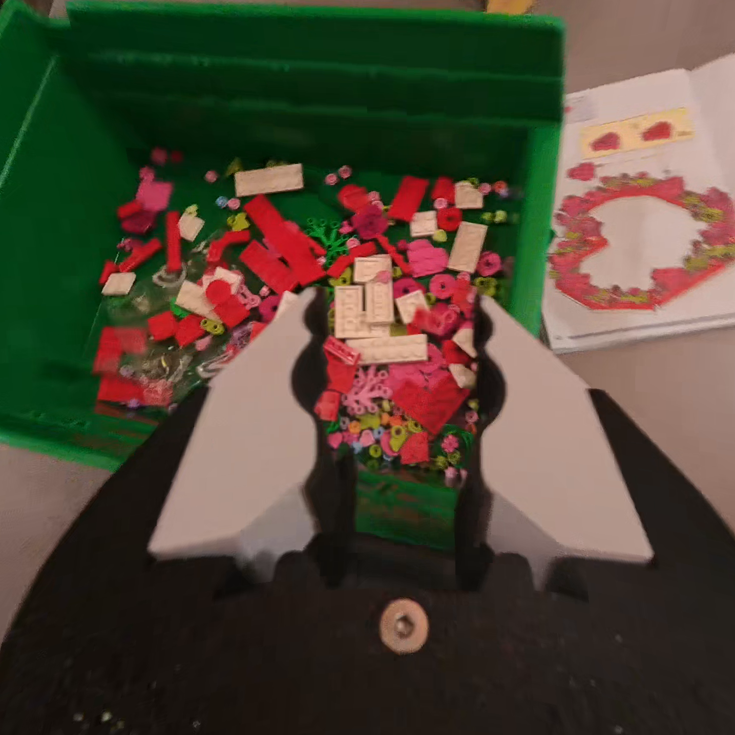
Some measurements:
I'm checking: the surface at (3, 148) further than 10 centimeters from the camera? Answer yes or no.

yes

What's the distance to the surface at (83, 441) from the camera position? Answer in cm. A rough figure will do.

18

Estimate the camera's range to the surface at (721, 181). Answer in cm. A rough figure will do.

23

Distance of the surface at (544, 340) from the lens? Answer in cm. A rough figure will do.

24

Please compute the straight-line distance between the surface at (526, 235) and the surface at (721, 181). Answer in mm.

146

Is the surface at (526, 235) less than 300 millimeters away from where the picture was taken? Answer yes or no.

yes

